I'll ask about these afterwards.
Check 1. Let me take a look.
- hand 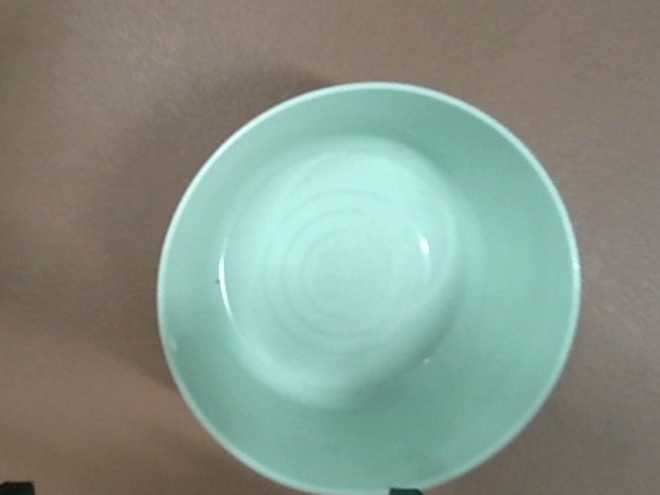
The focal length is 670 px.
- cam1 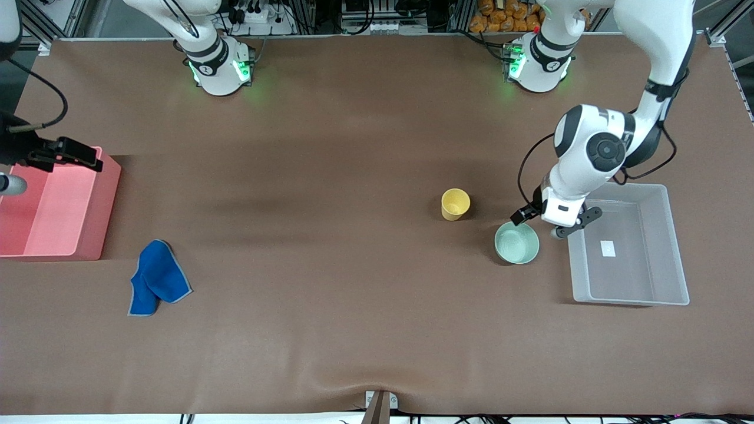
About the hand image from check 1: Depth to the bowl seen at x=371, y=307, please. 9.3 inches
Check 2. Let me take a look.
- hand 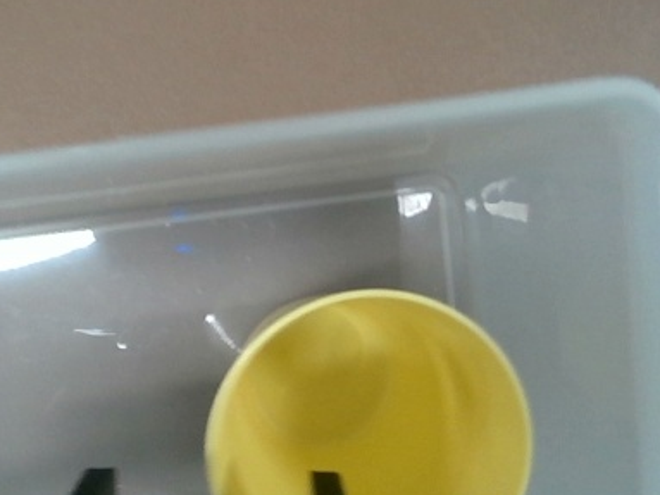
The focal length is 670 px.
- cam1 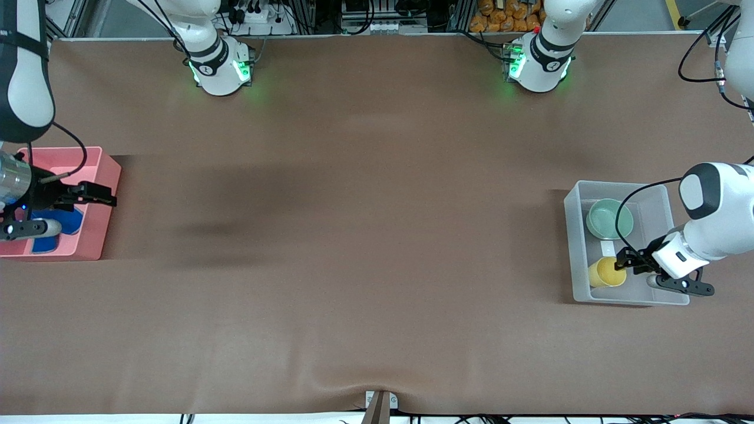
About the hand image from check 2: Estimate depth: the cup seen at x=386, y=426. 8.7 inches
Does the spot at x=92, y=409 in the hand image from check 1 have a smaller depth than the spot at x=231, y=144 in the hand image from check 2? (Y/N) N
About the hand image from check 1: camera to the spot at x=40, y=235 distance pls 8.6 inches
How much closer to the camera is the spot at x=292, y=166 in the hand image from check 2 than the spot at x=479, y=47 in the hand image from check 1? 1.4 inches
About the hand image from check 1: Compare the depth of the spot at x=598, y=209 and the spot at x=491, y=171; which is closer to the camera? The spot at x=491, y=171
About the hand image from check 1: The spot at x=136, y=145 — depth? 8.6 inches
